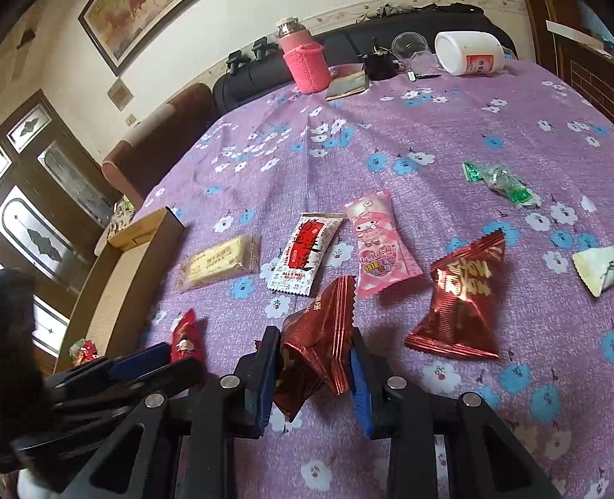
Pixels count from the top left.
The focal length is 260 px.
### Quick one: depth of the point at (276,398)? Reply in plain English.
That's 9.8 cm.

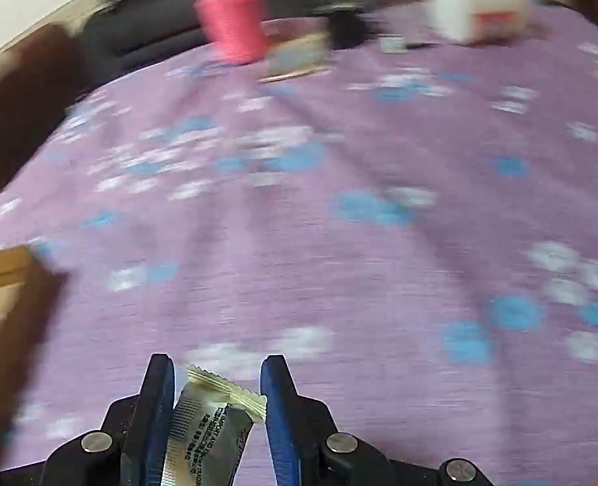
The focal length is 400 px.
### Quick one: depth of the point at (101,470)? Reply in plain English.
That's 6.3 cm.

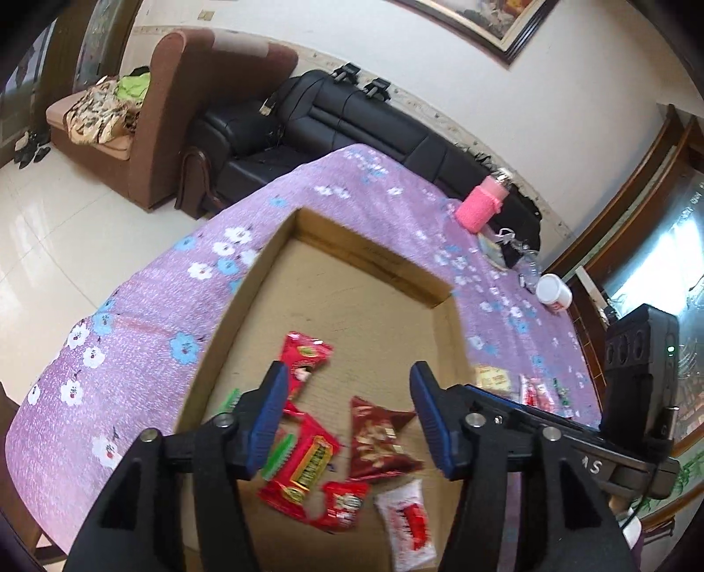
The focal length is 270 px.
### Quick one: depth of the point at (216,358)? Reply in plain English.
That's 14.7 cm.

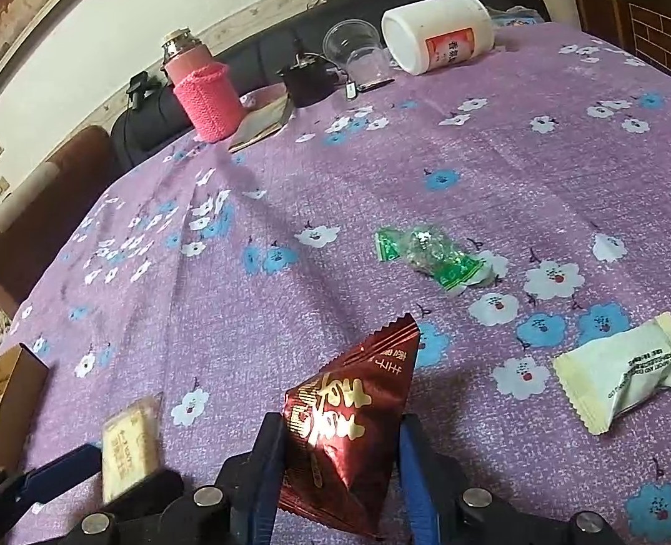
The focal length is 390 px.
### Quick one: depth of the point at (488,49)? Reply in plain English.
That's 37.3 cm.

